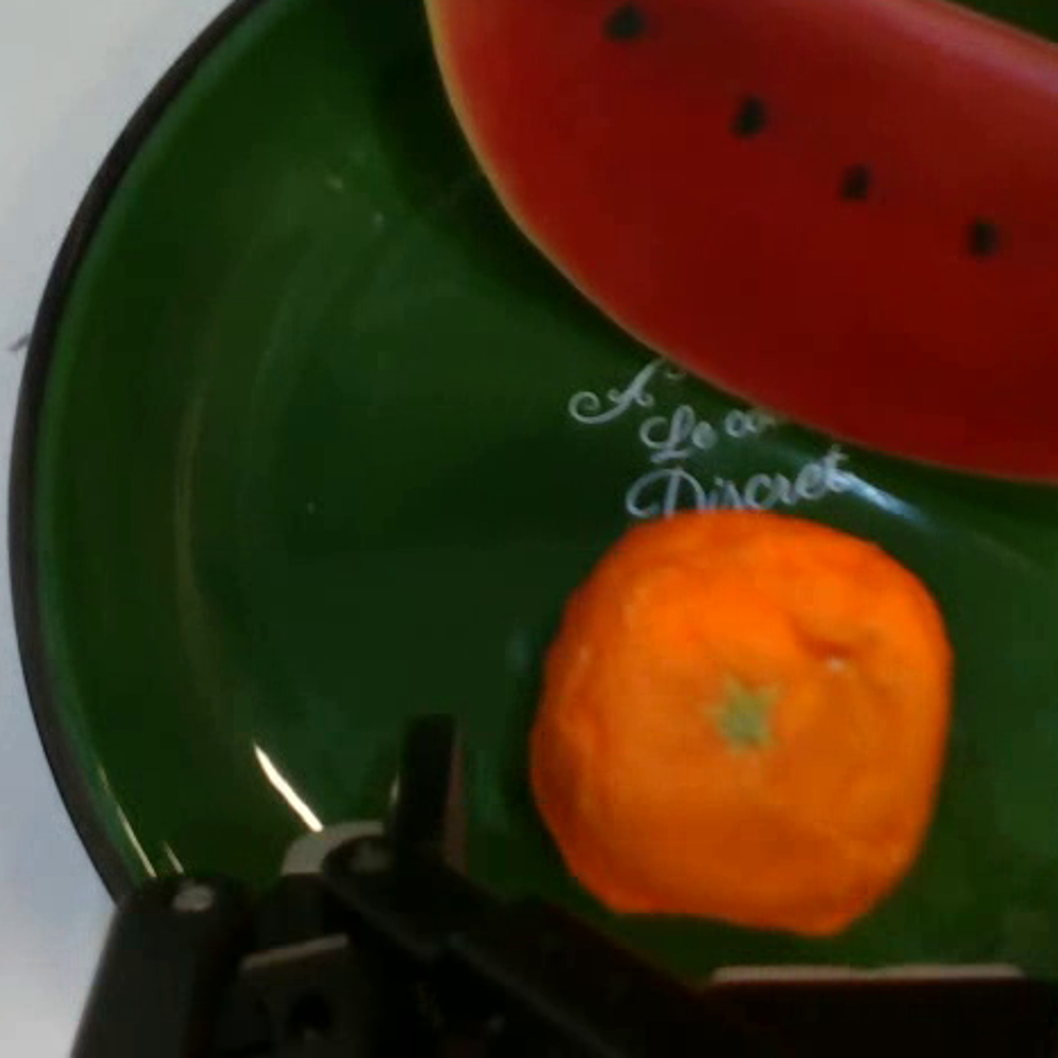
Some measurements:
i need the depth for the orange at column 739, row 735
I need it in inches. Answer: 7.2 in
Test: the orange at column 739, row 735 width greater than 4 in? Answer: No
